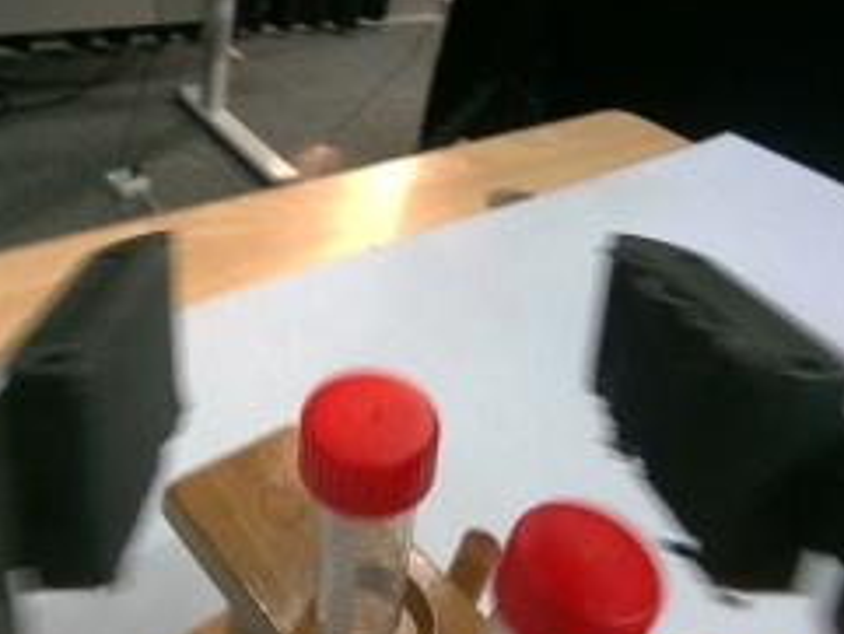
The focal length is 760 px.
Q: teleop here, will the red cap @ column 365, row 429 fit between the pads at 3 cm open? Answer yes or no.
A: yes
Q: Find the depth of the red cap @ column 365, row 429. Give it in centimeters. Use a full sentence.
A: Seen from the camera, the red cap @ column 365, row 429 lies at a depth of 11.1 cm.
